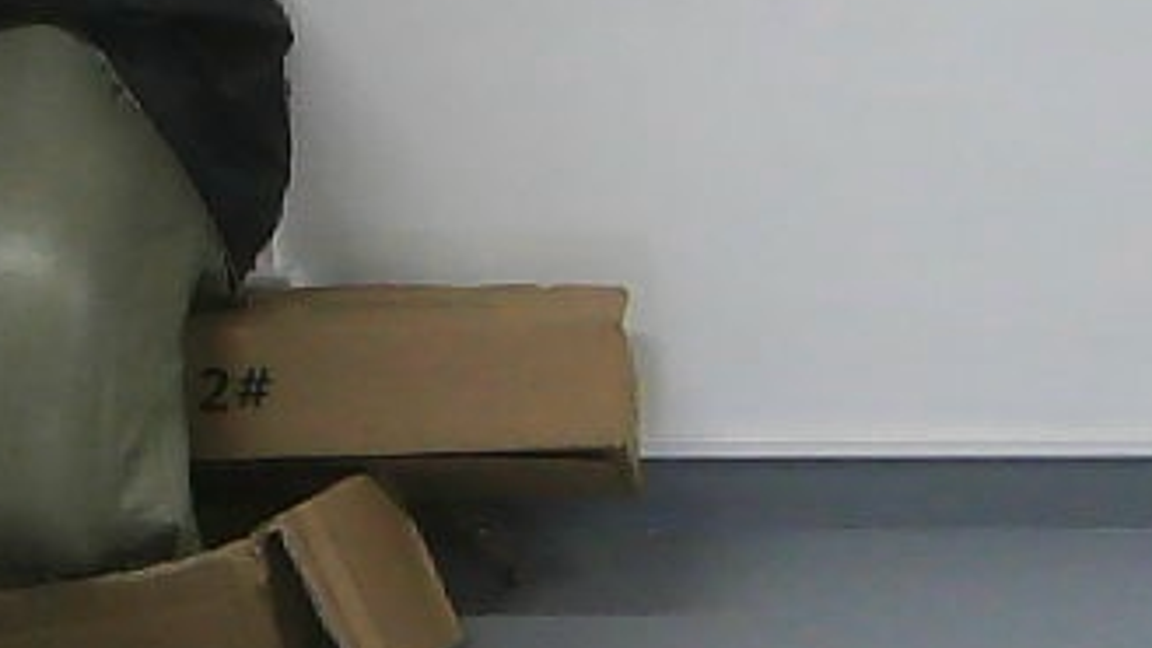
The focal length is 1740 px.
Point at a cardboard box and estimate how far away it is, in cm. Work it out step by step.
Pixel: (460, 394)
Edge pixels: (411, 290), (414, 500)
Size in the image = sqrt((414 - 411)^2 + (500 - 290)^2) = 210 px
Actual size ≈ 25.0 cm
Distance from the camera = focal length * actual size / size in the image = 1740 * 25.0 / 210 = 207.1 cm
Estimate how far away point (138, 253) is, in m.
1.73
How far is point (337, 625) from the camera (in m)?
1.71
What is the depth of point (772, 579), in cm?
214.4
